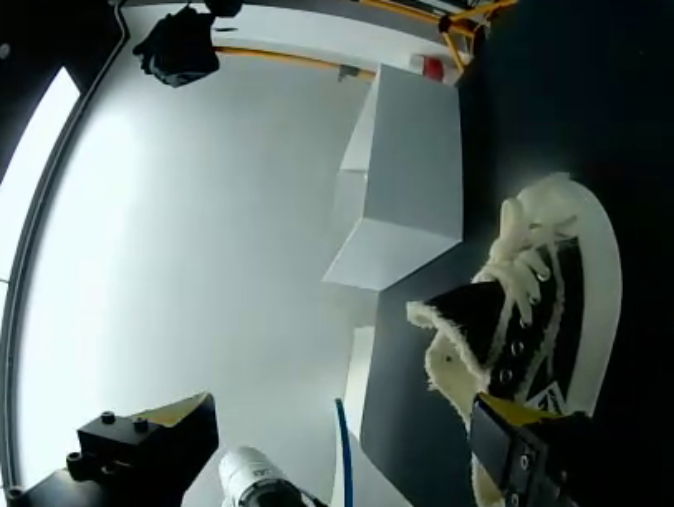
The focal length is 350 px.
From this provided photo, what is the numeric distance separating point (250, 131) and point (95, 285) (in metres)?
1.158

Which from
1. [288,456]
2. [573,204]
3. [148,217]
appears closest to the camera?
[573,204]

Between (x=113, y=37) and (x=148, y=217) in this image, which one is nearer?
(x=148, y=217)

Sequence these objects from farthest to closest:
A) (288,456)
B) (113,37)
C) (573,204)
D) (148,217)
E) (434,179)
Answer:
(113,37) → (148,217) → (288,456) → (434,179) → (573,204)

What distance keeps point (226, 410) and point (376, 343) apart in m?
1.067

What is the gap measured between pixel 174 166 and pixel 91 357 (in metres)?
1.082

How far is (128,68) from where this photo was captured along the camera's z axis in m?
1.794

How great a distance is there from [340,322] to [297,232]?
479mm

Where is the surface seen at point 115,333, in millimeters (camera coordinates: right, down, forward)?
(-1101, 375, 1442)

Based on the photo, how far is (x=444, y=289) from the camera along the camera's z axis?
475 mm

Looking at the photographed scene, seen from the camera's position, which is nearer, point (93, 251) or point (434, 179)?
point (434, 179)

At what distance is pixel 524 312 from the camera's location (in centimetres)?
18.6

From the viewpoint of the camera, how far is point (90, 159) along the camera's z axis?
1.619 metres

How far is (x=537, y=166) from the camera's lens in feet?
0.993

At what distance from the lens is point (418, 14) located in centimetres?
160.6

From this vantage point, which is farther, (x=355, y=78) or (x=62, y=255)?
(x=355, y=78)

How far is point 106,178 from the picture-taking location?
1.611 metres

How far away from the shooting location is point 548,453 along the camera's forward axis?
59mm

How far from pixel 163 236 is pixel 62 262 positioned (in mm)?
658

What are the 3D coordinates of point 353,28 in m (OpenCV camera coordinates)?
(0.093, -1.425, 1.880)

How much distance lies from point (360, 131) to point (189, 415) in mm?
670

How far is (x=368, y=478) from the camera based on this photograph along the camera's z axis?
148.5cm

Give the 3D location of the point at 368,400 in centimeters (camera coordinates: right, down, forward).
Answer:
(6.9, 32.3, 72.2)
